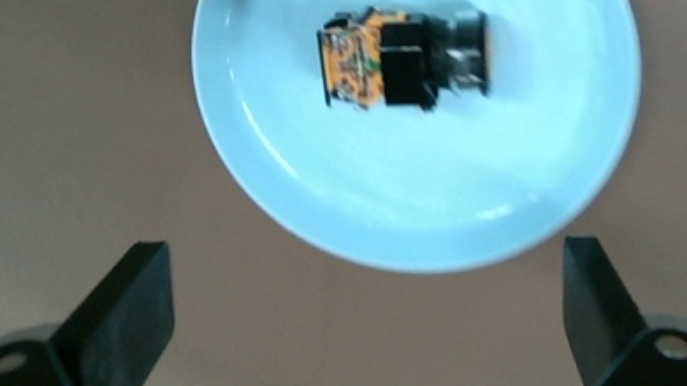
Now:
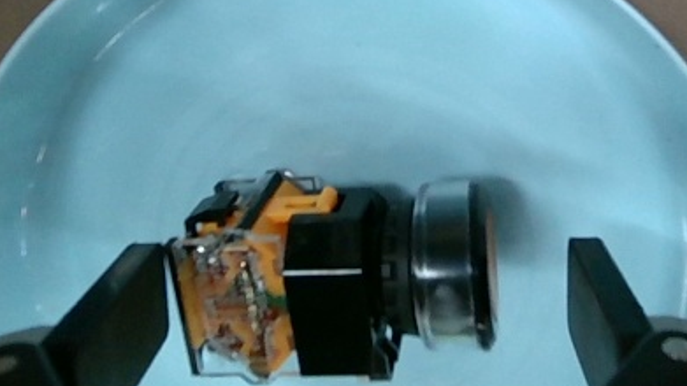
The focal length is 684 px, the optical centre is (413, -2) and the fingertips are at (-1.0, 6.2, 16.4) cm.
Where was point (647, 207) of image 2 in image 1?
[578, 36]
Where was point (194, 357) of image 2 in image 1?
[328, 96]
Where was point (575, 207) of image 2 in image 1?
[538, 33]
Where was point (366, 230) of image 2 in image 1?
[423, 30]
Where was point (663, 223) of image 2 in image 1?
[586, 45]
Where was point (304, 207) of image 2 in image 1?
[389, 19]
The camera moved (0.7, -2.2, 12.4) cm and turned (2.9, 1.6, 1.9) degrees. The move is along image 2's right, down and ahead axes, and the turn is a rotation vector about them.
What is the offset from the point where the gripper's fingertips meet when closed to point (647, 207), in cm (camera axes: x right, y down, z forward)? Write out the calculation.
In image 1: (578, 36)
Lens distortion: small
With the camera's turn undone = (578, 36) rotated by (-2.9, -1.6, -1.9) degrees = (560, 65)
Shift in y = 65 - 207 = -142 px
Pixels from centre = 65 - (-2) = 67 px
Depth = (focal length * move down - pixels from centre * move ahead) / shift = (684 * (-2.2) - 67 * 12.4) / (-142) = (-1504.8 - 830.8) / (-142) = -2335.6 / (-142) = 16.4 cm
Right of the camera = (x - centre x) * depth / focal length = (647 - 413) * 16.4 / 684 = 5.6 cm
Down from the camera = (y - centre y) * depth / focal length = (207 - (-2)) * 16.4 / 684 = 5.0 cm
Offset = (right, down, depth) - fingertips = (5.6, 5.0, 16.4) - (-1.0, 6.2, 16.4) = (6.6, -1.2, 0.0) cm
Between the fingers? no
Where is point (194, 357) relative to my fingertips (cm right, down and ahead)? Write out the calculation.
In image 1: (328, 96)
Lens distortion: small
With the camera's turn undone = (328, 96) rotated by (-2.9, -1.6, -1.9) degrees = (312, 135)
Shift in y = 135 - 357 = -222 px
Pixels from centre = 135 - (-2) = 137 px
Depth = (focal length * move down - pixels from centre * move ahead) / shift = (684 * (-2.2) - 137 * 12.4) / (-222) = (-1504.8 - 1698.8) / (-222) = -3203.6 / (-222) = 14.4 cm
Right of the camera = (x - centre x) * depth / focal length = (194 - 413) * 14.4 / 684 = -4.6 cm
Down from the camera = (y - centre y) * depth / focal length = (357 - (-2)) * 14.4 / 684 = 7.6 cm
Offset = (right, down, depth) - fingertips = (-4.6, 7.6, 14.4) - (-1.0, 6.2, 16.4) = (-3.6, 1.4, -2.0) cm
Between the fingers? maybe
